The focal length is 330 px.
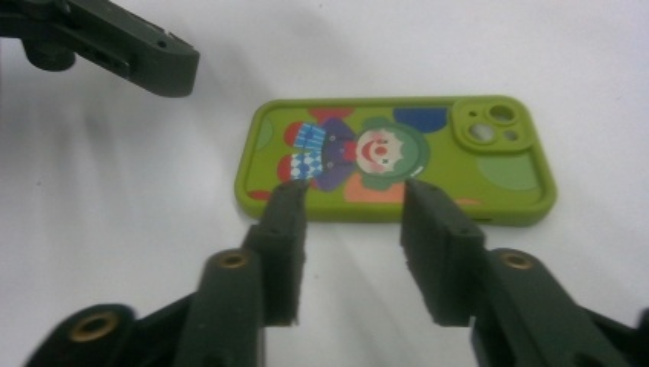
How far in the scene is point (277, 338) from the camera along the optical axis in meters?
0.136

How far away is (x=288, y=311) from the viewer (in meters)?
0.076

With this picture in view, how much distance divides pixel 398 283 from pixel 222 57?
205 millimetres

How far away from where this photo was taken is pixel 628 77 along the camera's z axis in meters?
0.201

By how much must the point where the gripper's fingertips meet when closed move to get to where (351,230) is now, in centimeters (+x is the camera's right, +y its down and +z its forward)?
(0.4, 1.6, 4.8)

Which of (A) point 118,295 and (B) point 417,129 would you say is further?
(B) point 417,129

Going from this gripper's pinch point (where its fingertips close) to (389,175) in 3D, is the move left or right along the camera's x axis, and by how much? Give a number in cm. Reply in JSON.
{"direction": "right", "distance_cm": 2.3}

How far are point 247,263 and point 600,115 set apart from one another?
216mm

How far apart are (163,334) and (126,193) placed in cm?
14.9

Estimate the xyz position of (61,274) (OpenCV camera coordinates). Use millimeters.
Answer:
(-128, 44, 161)

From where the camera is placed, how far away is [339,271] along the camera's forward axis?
150 millimetres

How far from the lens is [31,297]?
155 mm

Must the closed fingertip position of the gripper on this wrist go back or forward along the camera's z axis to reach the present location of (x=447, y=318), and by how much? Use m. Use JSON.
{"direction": "back", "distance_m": 0.037}

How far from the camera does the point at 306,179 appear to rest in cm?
16.6

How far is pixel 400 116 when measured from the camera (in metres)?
0.184

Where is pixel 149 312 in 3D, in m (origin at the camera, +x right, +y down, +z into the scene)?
(-0.077, 0.057, 0.146)

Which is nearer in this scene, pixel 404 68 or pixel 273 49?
pixel 404 68

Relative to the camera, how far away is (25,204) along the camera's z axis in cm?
18.7

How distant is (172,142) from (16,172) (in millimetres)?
97

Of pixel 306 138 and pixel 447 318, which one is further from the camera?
pixel 306 138

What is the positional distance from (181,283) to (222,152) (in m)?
0.078

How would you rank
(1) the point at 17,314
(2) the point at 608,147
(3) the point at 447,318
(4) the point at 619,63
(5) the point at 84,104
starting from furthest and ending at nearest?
1. (5) the point at 84,104
2. (4) the point at 619,63
3. (2) the point at 608,147
4. (1) the point at 17,314
5. (3) the point at 447,318

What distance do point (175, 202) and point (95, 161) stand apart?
6.7 centimetres

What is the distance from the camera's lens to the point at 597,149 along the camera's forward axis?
17.4 centimetres

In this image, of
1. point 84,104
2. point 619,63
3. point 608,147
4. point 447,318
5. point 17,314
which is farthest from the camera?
point 84,104

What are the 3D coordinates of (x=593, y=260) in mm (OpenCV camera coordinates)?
(115, 33, 142)

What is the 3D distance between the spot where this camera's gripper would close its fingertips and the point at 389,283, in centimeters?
5.3
